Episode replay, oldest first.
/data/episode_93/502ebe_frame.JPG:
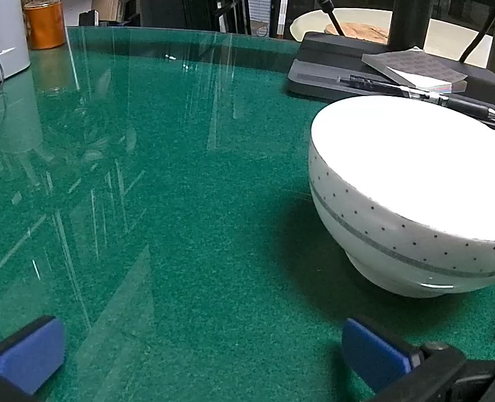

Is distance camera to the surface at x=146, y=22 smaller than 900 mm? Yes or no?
no

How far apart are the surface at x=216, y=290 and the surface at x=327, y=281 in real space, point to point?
I get 48 mm.

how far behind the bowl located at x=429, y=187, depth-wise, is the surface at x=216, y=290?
I'd say 32 mm.

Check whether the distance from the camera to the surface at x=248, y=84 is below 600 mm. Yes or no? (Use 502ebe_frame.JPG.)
yes

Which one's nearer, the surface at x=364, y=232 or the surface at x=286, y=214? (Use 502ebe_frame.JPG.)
The surface at x=364, y=232 sits closer.

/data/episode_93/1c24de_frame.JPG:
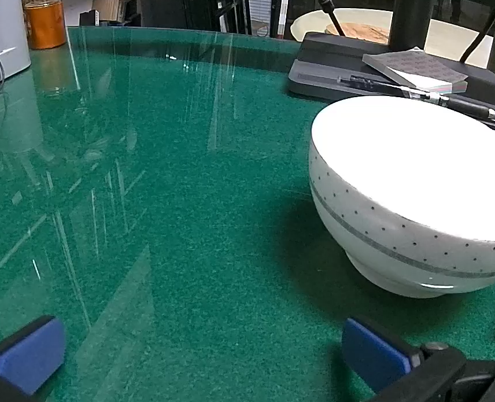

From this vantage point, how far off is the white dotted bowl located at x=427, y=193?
It's roughly 136 mm from the lens.

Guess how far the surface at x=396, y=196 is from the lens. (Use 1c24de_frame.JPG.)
132 mm, roughly.

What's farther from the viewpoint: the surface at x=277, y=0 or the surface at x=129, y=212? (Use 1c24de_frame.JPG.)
My answer is the surface at x=277, y=0.

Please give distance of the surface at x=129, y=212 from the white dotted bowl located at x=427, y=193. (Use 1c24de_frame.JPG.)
Approximately 140 mm.

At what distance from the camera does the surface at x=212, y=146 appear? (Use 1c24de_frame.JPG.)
That's 266 mm.

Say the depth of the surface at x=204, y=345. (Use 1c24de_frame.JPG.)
About 150 mm from the camera.

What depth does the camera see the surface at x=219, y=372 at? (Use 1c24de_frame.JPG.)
It's roughly 141 mm from the lens.

